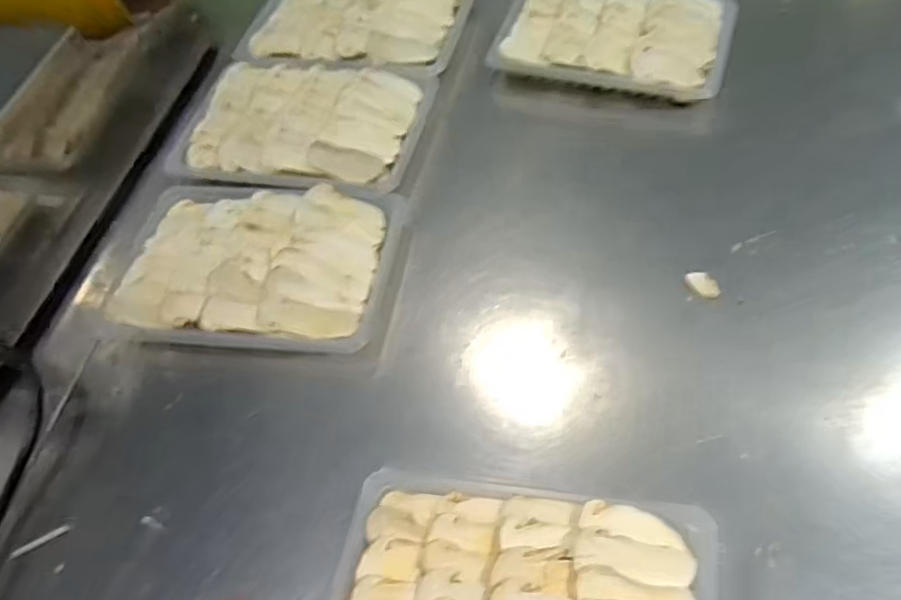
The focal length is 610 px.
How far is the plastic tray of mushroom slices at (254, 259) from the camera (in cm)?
46.3
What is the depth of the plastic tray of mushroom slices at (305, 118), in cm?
52.8
